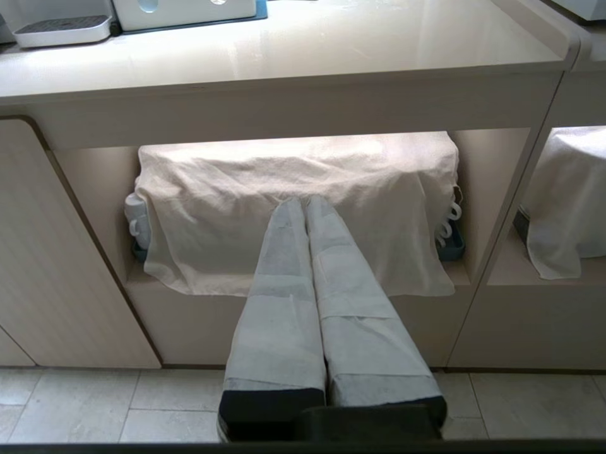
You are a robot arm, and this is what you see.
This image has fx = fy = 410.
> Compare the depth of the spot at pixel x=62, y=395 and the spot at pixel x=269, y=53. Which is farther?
the spot at pixel x=62, y=395
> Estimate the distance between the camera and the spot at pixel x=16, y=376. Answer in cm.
120.5 centimetres
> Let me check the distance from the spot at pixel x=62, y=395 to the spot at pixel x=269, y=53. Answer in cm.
114.4 centimetres
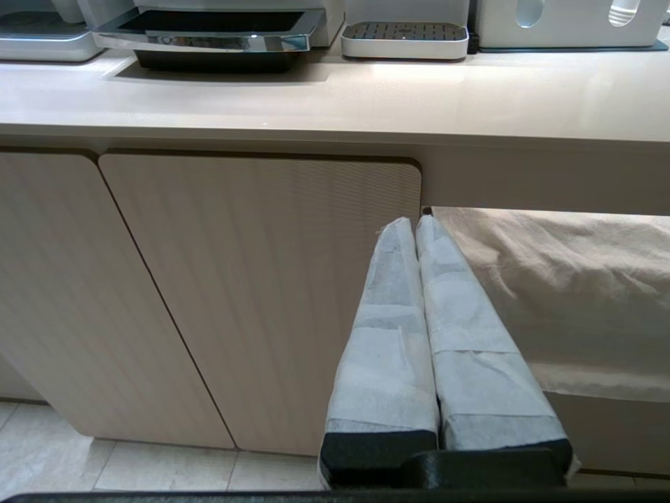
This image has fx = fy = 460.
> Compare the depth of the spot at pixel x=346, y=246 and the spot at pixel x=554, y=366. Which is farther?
the spot at pixel x=554, y=366
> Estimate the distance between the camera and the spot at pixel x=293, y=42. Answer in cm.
58.8 centimetres
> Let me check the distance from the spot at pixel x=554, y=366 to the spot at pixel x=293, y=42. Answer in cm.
69.7 centimetres
